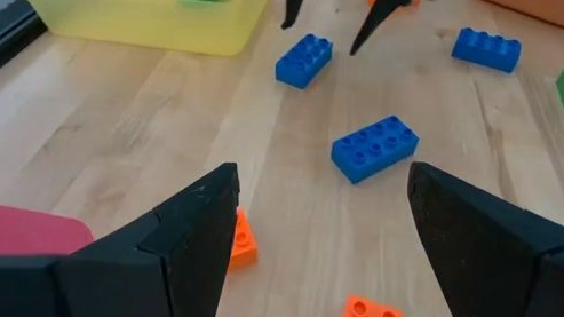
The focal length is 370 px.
(1) Is nudging the blue block at pixel x=383, y=142 to the right in the camera frame the way to close the gap between it and the gripper?
Solution: No
(2) Which side should I shove the blue block at pixel x=383, y=142 from, left or right, so it slides out of the frame across the closer side edge?
Solution: Left
